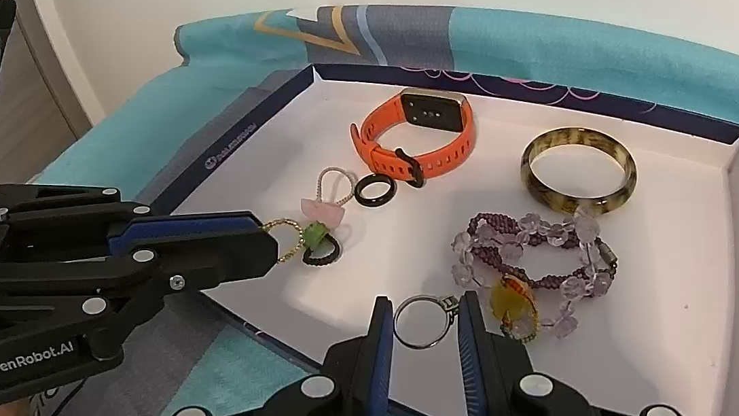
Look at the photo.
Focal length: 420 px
open gripper how much for the orange watch seen at (432, 109)? No need to be exact. roughly 0.07m
Tell me the distance from the camera to the orange watch seen at (432, 109). No need to be exact. roughly 0.24m
